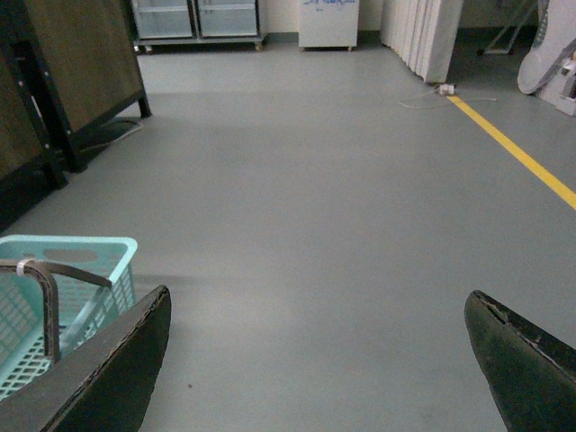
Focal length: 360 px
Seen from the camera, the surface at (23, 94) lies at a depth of 110.9 centimeters.
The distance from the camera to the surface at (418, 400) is 62.1 centimeters.
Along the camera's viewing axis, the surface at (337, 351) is 70.0 centimeters out.
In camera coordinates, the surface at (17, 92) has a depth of 108.6 centimeters.
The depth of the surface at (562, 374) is 6.9 centimeters.
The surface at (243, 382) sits 66.6 centimeters from the camera.
